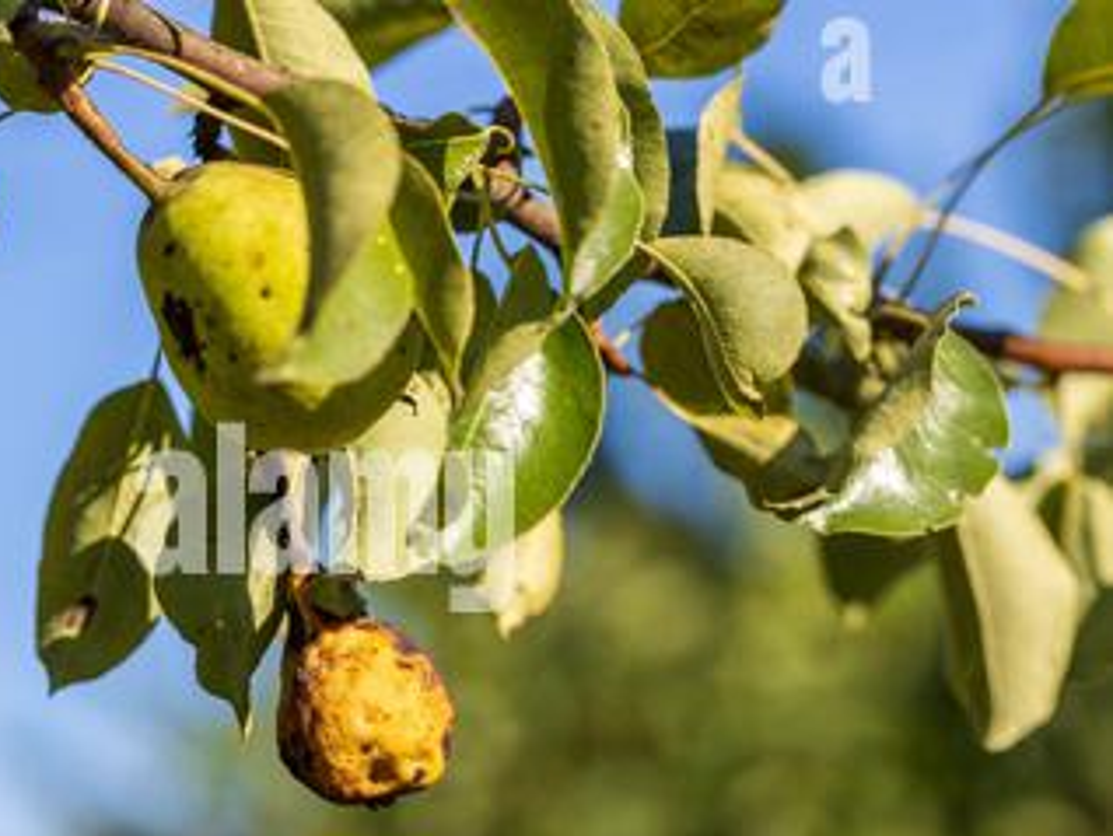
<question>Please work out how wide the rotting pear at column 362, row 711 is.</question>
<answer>It measures about 1.4 in.</answer>
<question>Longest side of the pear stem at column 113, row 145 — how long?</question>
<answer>I make the pear stem at column 113, row 145 about 1.1 in.</answer>
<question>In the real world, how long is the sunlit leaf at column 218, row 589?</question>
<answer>2.5 in end to end.</answer>
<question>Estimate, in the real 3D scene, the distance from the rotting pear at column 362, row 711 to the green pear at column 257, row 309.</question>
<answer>Looks like 3.7 in.</answer>
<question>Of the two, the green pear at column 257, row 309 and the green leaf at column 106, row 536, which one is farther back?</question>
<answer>The green leaf lies farther out.</answer>
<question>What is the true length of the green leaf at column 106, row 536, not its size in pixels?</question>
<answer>Estimated 2.6 in.</answer>
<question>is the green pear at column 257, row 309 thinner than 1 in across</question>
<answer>no</answer>
